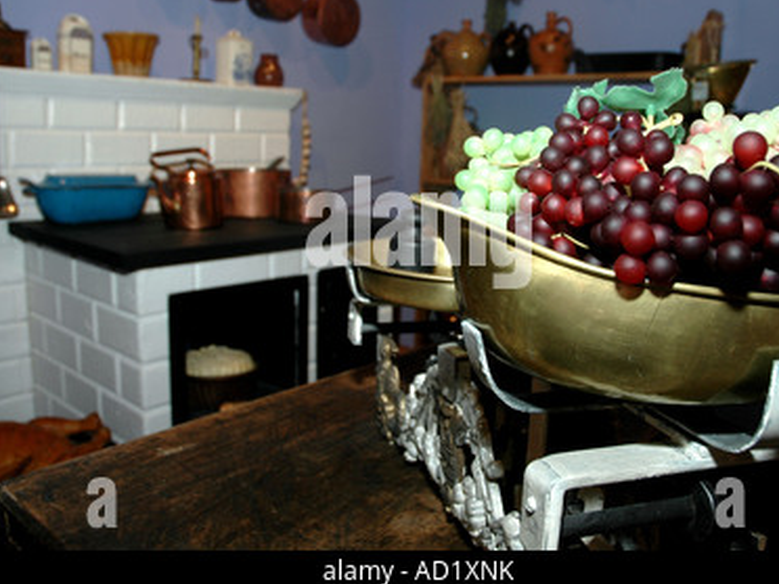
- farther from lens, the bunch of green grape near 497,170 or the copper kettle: the copper kettle
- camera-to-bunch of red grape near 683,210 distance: 74 cm
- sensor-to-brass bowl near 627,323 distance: 76 cm
